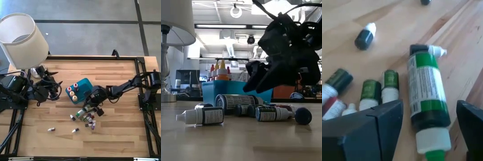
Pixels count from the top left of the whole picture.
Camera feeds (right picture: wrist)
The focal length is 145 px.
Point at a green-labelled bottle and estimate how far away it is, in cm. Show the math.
Pixel: (426, 96)
Edges: (409, 103), (446, 101)
Span in pixels = √((446 - 409)² + (103 - 101)²) = 37 px
Actual span ≈ 3.2 cm
Depth = focal length × actual span / span in pixels = 145 × 3.2 / 37 = 12.5 cm
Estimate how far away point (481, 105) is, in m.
0.159
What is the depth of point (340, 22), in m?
0.225
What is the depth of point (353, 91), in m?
0.156
